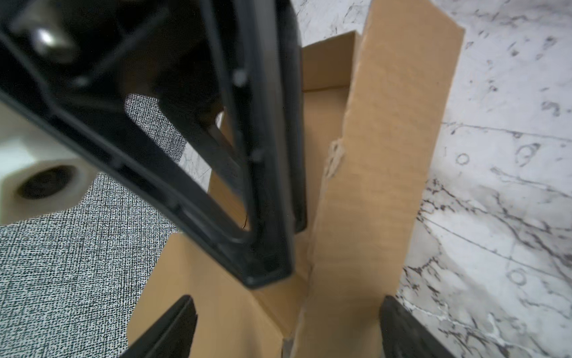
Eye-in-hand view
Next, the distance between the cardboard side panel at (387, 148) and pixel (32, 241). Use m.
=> 0.536
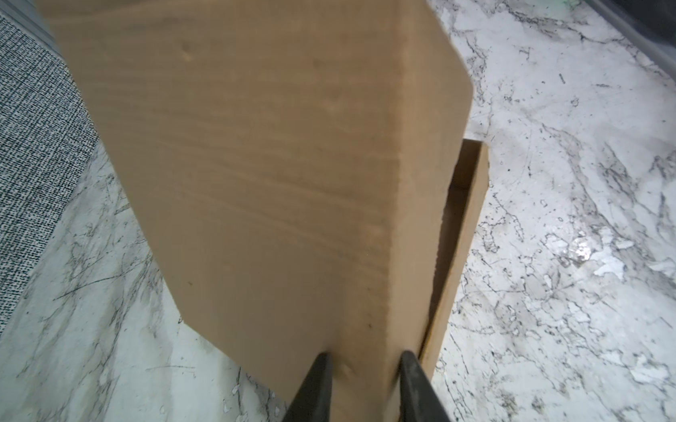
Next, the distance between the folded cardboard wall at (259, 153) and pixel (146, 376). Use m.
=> 0.242
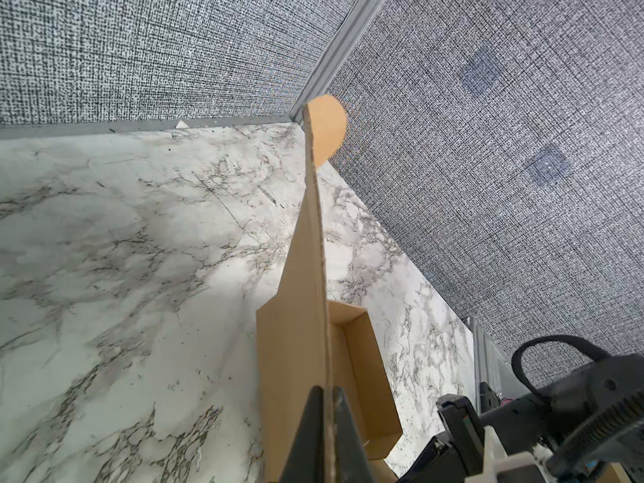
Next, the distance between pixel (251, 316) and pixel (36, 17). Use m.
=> 0.329
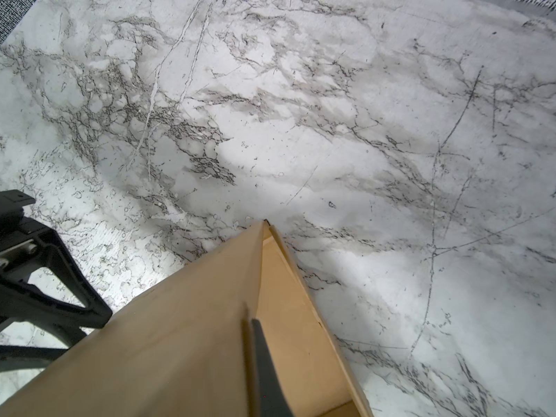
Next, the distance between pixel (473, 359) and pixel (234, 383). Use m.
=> 0.251
